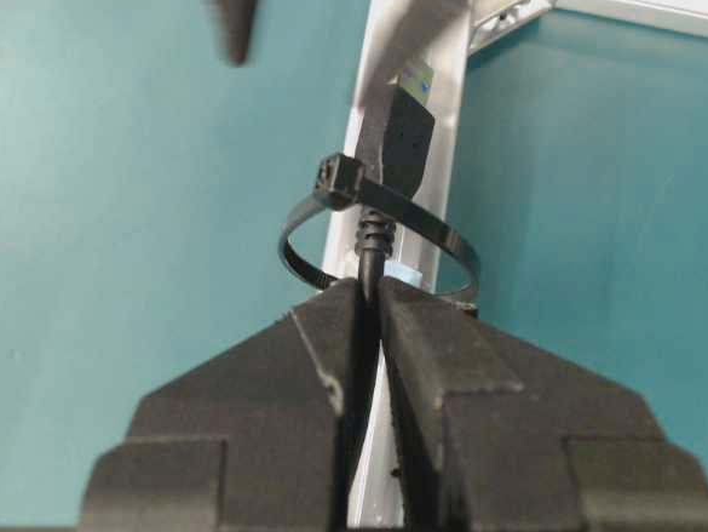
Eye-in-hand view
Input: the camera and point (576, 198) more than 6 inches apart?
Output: Yep
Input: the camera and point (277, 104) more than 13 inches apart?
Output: Nope
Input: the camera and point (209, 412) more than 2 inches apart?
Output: Yep
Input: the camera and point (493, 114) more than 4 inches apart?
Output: Yep
